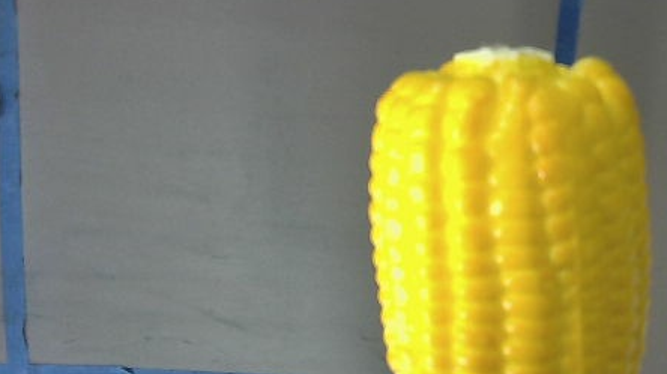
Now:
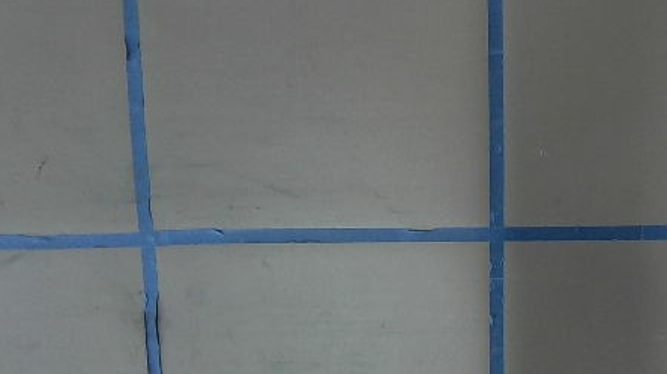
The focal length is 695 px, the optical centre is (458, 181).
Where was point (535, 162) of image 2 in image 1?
hidden
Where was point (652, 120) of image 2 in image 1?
out of view
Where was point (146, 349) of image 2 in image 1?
out of view
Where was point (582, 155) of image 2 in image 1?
[654, 305]
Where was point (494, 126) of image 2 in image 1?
hidden
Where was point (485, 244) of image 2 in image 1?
out of view
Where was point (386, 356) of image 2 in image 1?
out of view
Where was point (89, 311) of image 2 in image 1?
out of view
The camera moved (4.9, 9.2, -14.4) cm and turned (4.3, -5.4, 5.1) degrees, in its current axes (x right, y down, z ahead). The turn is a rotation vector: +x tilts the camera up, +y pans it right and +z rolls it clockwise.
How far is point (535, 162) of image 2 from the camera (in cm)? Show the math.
Same point in image 1: hidden, so can't triangulate
Depth by eye ~ 46.5 cm
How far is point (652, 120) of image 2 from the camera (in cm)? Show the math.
Same point in image 1: out of view, so can't triangulate
Depth by eye ~ 45.9 cm
